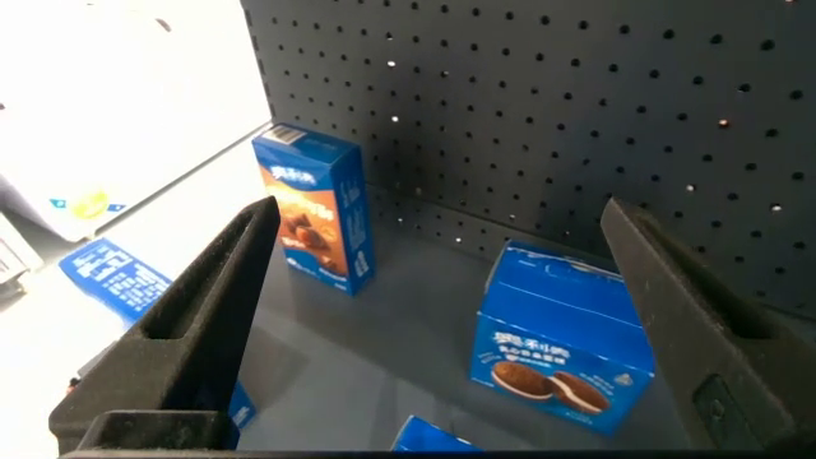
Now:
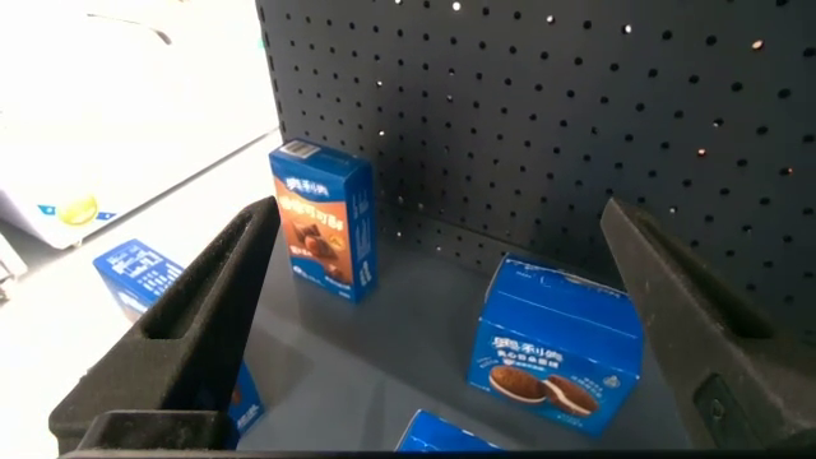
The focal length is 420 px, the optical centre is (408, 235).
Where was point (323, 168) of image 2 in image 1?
[308, 155]
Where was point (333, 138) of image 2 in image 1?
[324, 121]
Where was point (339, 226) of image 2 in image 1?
[329, 216]
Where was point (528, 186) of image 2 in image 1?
[532, 167]
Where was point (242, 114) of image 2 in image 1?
[246, 100]
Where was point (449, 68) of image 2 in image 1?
[441, 39]
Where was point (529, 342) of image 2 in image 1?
[533, 337]
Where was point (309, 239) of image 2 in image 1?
[300, 229]
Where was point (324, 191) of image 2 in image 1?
[310, 180]
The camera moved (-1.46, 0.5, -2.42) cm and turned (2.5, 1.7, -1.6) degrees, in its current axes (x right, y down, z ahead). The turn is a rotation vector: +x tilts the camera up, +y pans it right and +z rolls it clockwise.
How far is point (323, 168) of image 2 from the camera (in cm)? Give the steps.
Match in image 1: (308, 155)
Lens distortion: small
Without the rotation = (308, 155) rotated by (-2.5, -1.7, 1.6) degrees = (298, 170)
Disparity in x = 298 − 323 = -25 px
Pixels from centre = 298 − 408 = -110 px
Depth = (focal length × move right − pixels from centre × move ahead) / disparity = (420 × (-1.46) − (-110) × (-2.42)) / (-25) = (-613.2 − 266.2) / (-25) = -879.4 / (-25) = 35.2 cm
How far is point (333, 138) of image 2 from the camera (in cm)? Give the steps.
Match in image 1: (324, 121)
Lens distortion: small
Without the rotation = (324, 121) rotated by (-2.5, -1.7, 1.6) degrees = (315, 137)
Disparity in x = 315 − 333 = -18 px
Pixels from centre = 315 − 408 = -93 px
Depth = (focal length × move right − pixels from centre × move ahead) / disparity = (420 × (-1.46) − (-93) × (-2.42)) / (-18) = (-613.2 − 225.06) / (-18) = -838.26 / (-18) = 46.6 cm
